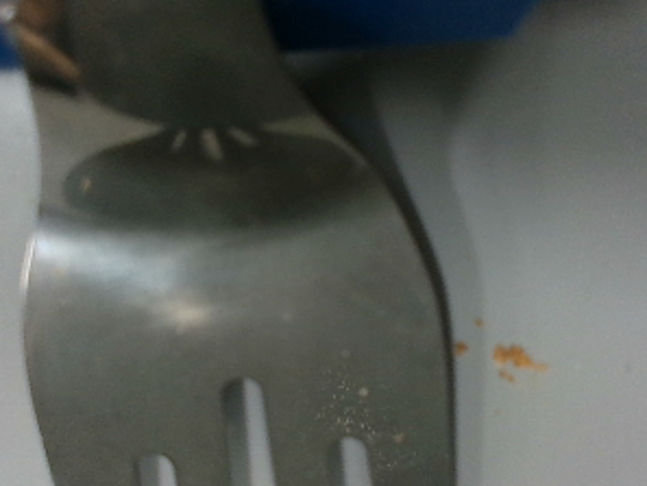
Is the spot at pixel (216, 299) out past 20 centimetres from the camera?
no

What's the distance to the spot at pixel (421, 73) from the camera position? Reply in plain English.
Its depth is about 6.5 centimetres.

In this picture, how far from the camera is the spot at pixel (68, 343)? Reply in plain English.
7.8 centimetres.

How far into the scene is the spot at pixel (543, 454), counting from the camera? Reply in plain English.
It's roughly 7.7 centimetres from the lens.

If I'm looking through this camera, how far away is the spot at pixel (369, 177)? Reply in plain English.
It's roughly 7.0 centimetres from the lens.

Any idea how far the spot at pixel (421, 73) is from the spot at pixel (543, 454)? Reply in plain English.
Best guess: 4.5 centimetres.

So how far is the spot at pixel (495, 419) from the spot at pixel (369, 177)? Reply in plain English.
3.1 centimetres or so.

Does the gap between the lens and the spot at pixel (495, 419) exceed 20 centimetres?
no

